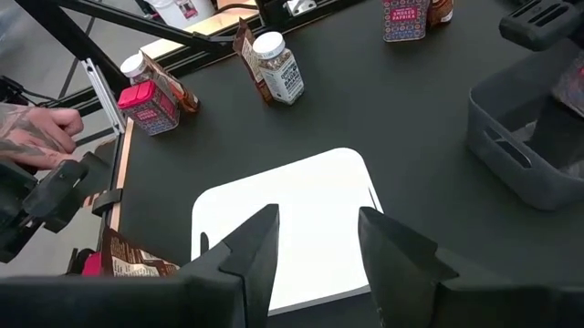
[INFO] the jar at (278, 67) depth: 426 mm
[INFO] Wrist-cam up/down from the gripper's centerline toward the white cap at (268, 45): up
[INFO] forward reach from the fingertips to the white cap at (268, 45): 349 mm
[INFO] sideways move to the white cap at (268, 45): left: 46 mm
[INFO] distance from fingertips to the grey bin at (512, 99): 353 mm
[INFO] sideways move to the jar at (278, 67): left: 33 mm
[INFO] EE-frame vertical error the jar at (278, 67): up: 38 mm
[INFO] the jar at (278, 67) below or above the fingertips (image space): above
